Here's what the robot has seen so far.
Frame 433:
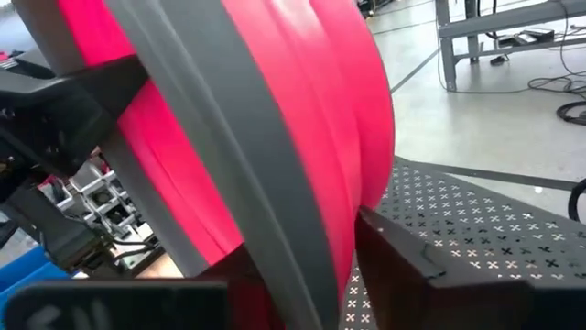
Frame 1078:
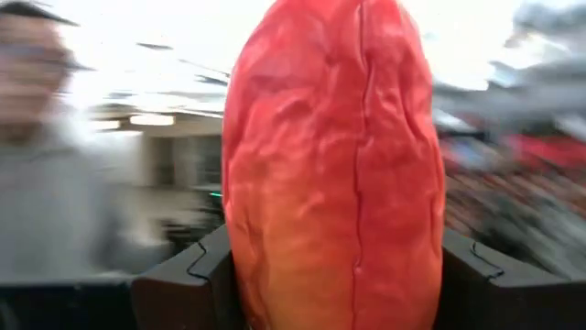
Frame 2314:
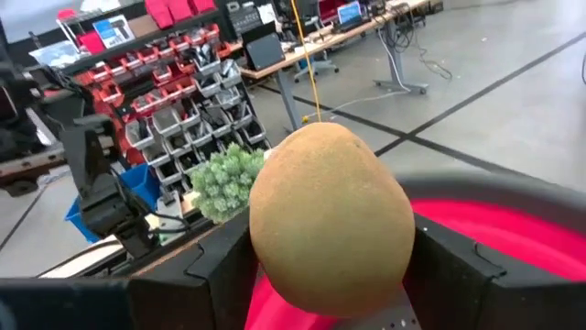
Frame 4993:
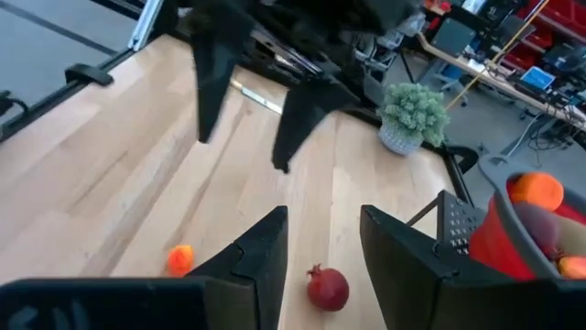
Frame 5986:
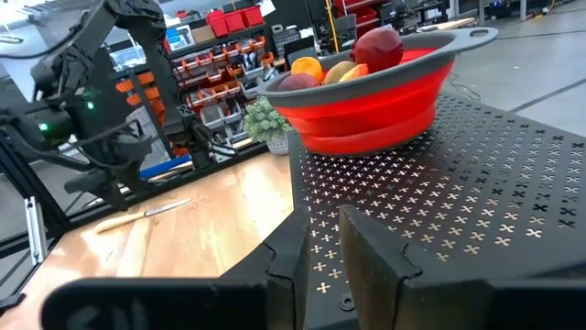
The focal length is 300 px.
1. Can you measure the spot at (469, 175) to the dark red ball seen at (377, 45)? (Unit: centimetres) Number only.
15.6
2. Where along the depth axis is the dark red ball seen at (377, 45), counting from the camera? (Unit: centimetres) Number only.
29.1
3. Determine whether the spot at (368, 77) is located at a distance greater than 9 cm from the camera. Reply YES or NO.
YES
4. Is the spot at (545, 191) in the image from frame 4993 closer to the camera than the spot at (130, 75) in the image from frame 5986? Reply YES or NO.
YES
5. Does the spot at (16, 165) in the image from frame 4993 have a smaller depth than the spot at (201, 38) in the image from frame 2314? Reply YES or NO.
YES
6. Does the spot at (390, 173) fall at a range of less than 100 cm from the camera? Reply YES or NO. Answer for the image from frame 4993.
YES
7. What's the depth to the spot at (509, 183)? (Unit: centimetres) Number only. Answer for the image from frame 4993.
29.1
